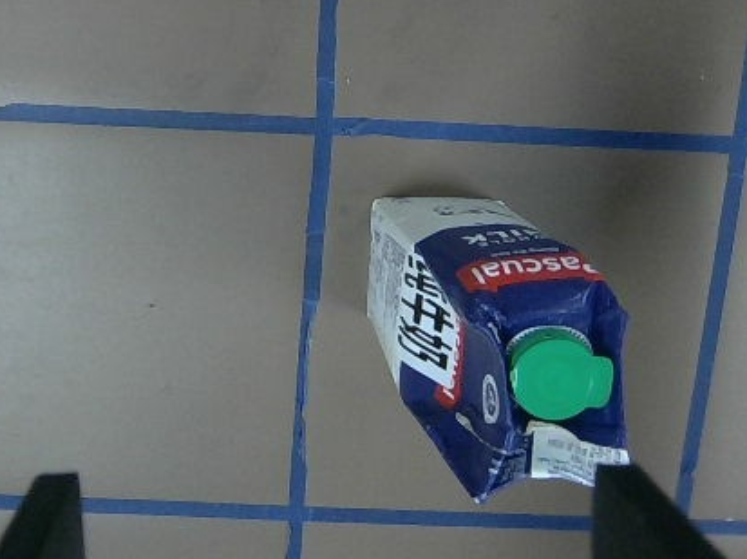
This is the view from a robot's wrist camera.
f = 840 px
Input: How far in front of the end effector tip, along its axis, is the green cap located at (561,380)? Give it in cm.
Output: Around 13.6 cm forward.
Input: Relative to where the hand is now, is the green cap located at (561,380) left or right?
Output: The answer is right.
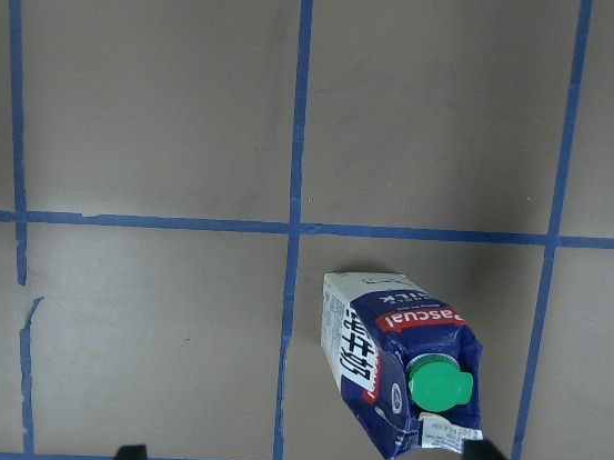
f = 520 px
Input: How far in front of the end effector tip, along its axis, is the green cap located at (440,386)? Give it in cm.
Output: Around 13.3 cm forward.
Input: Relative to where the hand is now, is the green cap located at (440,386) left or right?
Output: The answer is right.
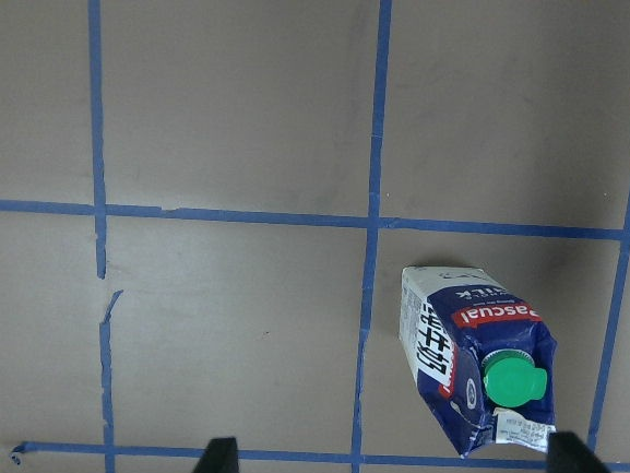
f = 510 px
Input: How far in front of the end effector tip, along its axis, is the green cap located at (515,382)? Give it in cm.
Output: Around 13.0 cm forward.
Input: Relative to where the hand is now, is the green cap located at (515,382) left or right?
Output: The answer is right.
